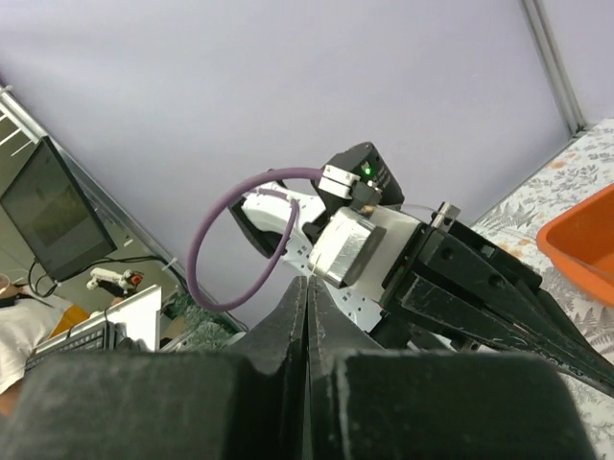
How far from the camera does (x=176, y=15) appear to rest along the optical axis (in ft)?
2.330

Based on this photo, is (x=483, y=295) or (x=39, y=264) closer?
(x=483, y=295)

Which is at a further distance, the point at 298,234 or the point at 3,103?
the point at 3,103

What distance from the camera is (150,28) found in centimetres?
70.5

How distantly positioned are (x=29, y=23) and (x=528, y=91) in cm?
109.0

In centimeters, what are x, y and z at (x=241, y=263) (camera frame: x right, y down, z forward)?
(-16.1, 6.7, 87.4)

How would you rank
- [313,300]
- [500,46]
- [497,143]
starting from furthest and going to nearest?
1. [497,143]
2. [500,46]
3. [313,300]

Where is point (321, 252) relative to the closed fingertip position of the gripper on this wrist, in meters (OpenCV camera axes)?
(0.008, -0.009, 0.065)

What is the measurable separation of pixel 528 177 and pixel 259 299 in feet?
2.530

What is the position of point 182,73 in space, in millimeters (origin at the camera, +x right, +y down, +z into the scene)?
(-254, -319, 740)

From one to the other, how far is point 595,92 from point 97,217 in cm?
113.0

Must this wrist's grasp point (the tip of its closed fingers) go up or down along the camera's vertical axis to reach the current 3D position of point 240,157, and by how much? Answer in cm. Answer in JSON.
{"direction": "up", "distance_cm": 18.5}

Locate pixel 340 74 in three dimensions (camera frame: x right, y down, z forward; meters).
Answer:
(0.064, -0.350, 0.818)

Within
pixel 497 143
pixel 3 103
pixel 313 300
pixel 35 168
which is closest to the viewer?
pixel 313 300

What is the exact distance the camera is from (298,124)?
0.824 m

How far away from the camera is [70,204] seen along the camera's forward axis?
0.613 metres

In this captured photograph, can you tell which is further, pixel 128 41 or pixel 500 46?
pixel 500 46

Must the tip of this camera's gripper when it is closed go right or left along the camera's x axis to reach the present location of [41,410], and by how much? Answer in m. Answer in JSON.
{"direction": "left", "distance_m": 0.020}

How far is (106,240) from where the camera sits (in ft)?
1.987

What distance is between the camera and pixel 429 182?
0.945 metres

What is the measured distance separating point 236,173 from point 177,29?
11.74 inches

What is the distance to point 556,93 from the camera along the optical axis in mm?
961

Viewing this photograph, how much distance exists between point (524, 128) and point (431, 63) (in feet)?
1.064

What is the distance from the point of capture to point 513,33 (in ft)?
2.934

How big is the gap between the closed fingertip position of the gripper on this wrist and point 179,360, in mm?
116

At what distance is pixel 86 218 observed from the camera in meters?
0.605

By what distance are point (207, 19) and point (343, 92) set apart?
1.023 feet
